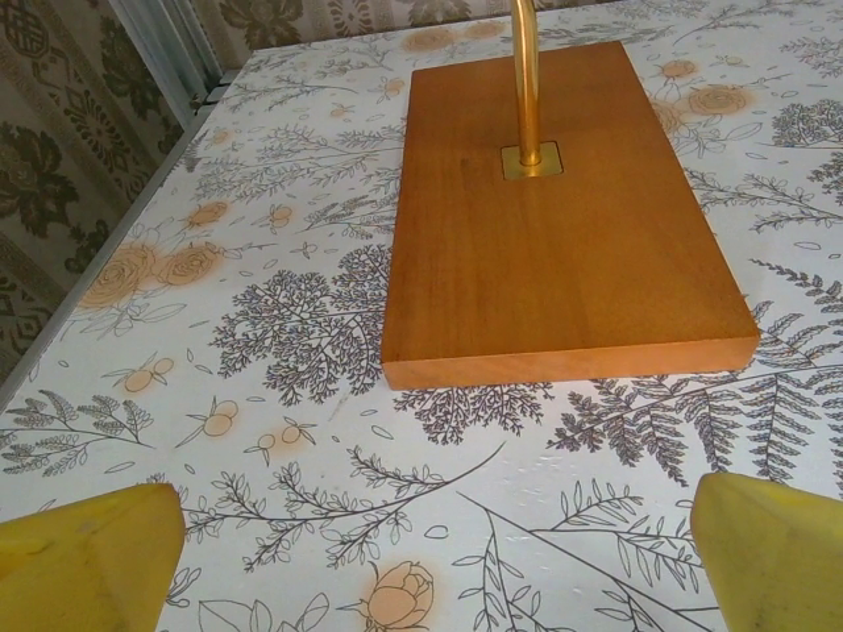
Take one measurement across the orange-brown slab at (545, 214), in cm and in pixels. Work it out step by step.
Actual size ~ 11.9 cm
Endpoints: (395, 223), (698, 205)
Size in the image = sqrt((698 - 395)**2 + (223 - 205)**2) = 304 px
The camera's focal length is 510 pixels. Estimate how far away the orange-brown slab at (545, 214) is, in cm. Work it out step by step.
Depth = focal length * actual size / size in the image = 510 * 11.9 / 304 = 20.0 cm
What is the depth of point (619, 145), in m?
0.227
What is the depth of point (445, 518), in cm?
15.4
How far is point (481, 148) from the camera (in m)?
0.243
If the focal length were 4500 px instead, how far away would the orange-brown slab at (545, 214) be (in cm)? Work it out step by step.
Depth = focal length * actual size / size in the image = 4500 * 11.9 / 304 = 176.2 cm
